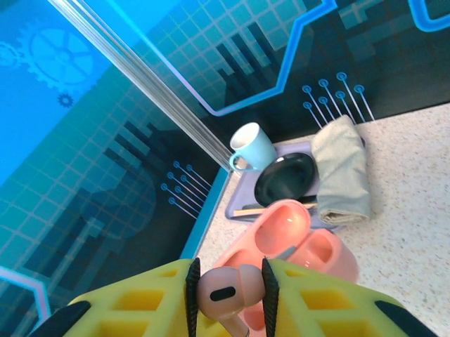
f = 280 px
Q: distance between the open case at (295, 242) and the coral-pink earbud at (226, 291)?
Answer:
0.059 meters
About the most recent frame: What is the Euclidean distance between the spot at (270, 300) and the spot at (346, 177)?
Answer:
0.442 meters
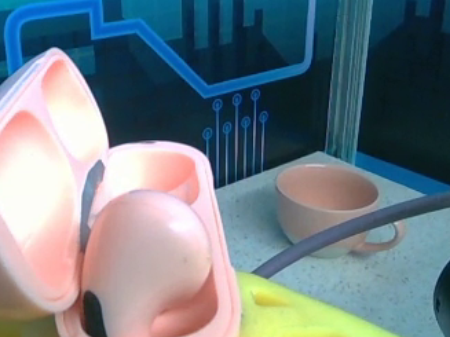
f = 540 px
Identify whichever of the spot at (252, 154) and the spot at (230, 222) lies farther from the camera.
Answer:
the spot at (252, 154)
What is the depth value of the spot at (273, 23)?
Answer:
0.781 meters
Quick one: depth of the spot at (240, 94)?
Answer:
0.782 meters
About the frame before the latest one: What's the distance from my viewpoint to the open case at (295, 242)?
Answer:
0.130 meters
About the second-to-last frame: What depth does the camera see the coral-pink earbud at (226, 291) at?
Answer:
0.081 meters
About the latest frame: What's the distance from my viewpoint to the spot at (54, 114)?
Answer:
0.084 meters
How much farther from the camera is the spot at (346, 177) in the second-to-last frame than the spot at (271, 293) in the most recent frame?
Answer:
0.395 meters
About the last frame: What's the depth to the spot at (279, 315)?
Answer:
0.074 meters
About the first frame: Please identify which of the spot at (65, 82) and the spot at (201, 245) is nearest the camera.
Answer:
the spot at (65, 82)
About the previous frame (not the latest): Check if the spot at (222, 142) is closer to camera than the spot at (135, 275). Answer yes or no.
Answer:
no
